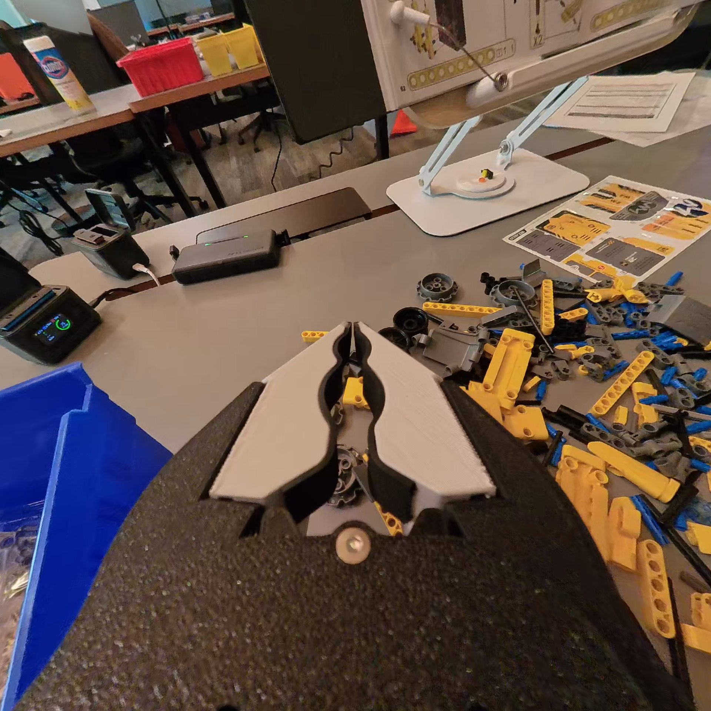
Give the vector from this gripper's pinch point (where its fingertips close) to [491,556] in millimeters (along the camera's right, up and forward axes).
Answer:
(23, -49, -102)

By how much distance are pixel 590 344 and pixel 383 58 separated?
0.850ft

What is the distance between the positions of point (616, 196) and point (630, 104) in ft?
1.04

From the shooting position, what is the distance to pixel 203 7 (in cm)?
369.7

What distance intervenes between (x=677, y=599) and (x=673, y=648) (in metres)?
0.02

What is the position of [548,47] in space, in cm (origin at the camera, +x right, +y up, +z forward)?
(15.3, 24.3, 23.6)

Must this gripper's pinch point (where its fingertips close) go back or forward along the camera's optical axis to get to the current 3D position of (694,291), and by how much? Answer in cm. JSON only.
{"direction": "forward", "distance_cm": 10.1}

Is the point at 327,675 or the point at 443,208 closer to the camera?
the point at 327,675

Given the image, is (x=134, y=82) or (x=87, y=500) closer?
(x=87, y=500)

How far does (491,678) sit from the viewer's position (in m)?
0.04

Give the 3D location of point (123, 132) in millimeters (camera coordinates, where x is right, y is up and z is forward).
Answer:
(-1139, 1097, 1467)

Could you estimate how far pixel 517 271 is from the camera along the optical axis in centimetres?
30.3

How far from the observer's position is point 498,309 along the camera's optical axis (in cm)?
26.6

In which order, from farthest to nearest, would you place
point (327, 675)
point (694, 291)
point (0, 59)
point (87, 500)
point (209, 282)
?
point (0, 59) → point (209, 282) → point (694, 291) → point (87, 500) → point (327, 675)

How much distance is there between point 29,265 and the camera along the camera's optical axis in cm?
223.0

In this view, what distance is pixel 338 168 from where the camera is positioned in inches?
94.58

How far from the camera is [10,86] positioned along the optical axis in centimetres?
265.0

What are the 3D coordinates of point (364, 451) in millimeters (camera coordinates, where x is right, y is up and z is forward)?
(7, -67, 208)

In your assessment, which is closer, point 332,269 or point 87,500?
point 87,500

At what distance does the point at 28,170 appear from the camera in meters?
1.22

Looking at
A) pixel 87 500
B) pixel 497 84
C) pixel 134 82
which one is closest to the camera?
pixel 87 500

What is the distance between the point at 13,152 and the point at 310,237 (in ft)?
5.03

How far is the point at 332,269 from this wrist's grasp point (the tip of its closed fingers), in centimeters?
22.0

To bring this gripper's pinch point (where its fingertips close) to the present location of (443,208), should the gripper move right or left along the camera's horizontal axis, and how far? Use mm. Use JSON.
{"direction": "right", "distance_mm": 114}

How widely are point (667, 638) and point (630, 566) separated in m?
0.03

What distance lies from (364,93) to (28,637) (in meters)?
0.32

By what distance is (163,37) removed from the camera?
3182 millimetres
